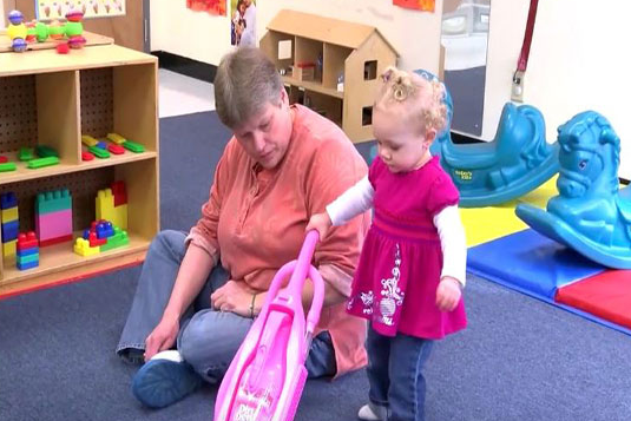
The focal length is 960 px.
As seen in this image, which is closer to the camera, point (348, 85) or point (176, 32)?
point (348, 85)

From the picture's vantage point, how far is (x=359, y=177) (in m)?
2.37

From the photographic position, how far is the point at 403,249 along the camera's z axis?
6.77ft

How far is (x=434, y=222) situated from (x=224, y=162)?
29.6 inches

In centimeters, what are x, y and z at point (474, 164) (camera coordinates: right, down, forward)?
(66, -19, 401)

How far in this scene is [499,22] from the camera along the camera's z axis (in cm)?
462

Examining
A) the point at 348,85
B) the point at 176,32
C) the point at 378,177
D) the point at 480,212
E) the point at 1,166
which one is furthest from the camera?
the point at 176,32

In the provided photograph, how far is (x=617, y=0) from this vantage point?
4.14m

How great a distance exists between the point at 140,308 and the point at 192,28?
4.30 m

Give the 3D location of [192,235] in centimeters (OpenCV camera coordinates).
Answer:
(-33, 7, 262)

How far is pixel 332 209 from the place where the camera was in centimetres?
216

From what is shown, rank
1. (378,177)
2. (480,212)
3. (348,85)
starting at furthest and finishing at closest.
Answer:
(348,85)
(480,212)
(378,177)

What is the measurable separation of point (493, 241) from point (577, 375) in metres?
1.00

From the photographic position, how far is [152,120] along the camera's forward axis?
3430 mm

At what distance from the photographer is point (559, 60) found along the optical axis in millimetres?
4425

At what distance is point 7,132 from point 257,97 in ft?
5.03

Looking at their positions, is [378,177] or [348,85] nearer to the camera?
[378,177]

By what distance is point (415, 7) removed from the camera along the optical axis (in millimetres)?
5005

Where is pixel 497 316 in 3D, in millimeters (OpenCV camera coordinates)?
(577, 337, 3069)

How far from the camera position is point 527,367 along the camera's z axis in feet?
8.96

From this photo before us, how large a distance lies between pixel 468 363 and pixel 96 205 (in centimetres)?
157

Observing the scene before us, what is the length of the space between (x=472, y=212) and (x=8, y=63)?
190 cm
